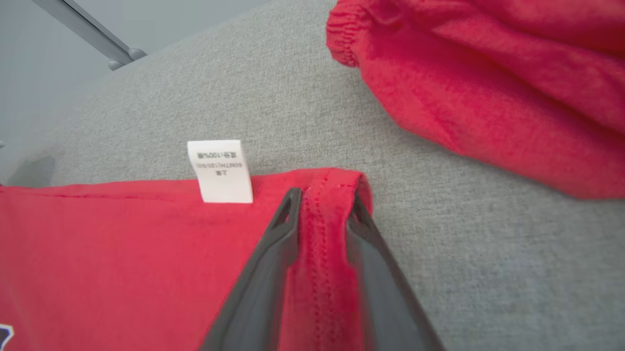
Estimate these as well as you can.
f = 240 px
Calculate the distance from the point at [169, 302] to the white tag at pixel [220, 171].
[a] 12 cm [b] 6 cm
[b] 6 cm
Calculate the distance from the point at [463, 237] to the point at [89, 160].
[a] 26 cm [b] 43 cm [c] 16 cm [d] 9 cm
[a] 26 cm
Calculate the distance from the point at [472, 149] to the point at [456, 206].
[a] 2 cm [b] 1 cm
[a] 2 cm
Calculate the distance from the point at [406, 48] to the point at [544, 59]. Give it in cm.
4 cm.
Need the closer of the white tag at pixel [220, 171] and the point at [89, 160] to the camera.
[a] the white tag at pixel [220, 171] [b] the point at [89, 160]
[a] the white tag at pixel [220, 171]
